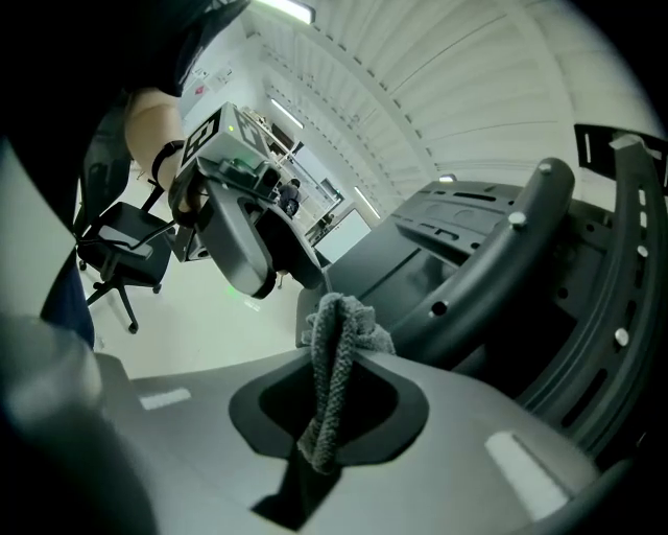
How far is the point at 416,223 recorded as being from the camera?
24.9cm

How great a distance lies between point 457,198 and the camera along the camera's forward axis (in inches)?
8.43

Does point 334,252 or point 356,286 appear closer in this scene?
point 356,286

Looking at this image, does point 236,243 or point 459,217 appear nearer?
point 236,243

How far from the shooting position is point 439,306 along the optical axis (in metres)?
0.112

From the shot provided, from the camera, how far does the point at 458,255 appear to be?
0.524 ft

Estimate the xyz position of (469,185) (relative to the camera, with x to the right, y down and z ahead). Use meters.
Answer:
(0.401, -0.246, 0.355)

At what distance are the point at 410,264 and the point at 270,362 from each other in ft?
1.065

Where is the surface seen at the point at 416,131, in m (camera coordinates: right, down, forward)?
(1.059, -1.764, 1.519)

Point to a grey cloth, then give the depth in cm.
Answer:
(336,334), 8.7 cm

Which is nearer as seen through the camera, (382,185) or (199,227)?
(199,227)

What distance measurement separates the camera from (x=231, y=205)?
92mm

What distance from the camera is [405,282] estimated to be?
0.994 feet

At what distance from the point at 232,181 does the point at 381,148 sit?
333.6cm

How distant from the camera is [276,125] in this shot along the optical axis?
357.0cm

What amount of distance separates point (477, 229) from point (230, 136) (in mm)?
271

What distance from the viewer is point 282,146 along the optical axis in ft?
12.442
